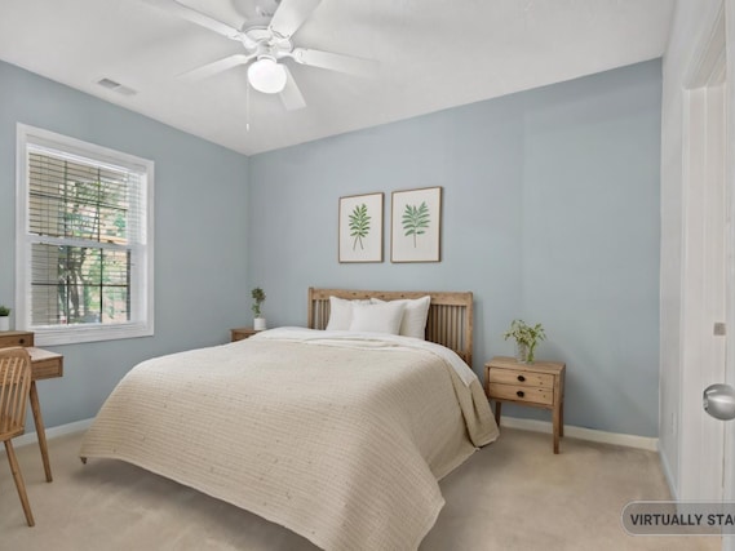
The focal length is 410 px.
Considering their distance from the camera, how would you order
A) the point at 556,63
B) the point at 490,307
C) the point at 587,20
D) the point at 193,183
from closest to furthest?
the point at 587,20 < the point at 556,63 < the point at 490,307 < the point at 193,183

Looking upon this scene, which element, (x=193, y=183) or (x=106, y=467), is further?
(x=193, y=183)

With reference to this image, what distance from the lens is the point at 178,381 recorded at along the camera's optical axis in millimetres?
2280

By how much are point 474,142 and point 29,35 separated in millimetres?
3262

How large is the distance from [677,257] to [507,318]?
1381 mm

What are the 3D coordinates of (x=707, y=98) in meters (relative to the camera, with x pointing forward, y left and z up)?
(1.93, -1.61, 0.84)

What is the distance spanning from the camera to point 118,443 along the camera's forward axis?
2.35m

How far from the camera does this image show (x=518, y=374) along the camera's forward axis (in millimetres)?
2928

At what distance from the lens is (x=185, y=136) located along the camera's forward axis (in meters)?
4.19

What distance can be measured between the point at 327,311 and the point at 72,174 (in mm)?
2514

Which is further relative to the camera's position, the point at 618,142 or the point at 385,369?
the point at 618,142

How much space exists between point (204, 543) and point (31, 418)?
2.13 metres

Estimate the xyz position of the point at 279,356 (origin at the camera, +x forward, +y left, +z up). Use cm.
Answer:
(274, 59, -55)

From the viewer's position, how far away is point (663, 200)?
9.02ft

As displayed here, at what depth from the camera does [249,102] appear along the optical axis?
11.7 feet

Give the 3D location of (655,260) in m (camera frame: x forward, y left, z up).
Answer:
(2.87, -2.04, 0.11)

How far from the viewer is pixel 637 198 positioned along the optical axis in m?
2.93

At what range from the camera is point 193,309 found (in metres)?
4.29

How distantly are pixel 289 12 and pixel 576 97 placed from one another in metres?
2.31

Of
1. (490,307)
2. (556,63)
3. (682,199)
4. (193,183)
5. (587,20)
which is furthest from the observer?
(193,183)

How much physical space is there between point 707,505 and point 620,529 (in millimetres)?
407

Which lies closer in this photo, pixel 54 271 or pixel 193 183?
pixel 54 271

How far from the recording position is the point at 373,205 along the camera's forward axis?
4063 mm
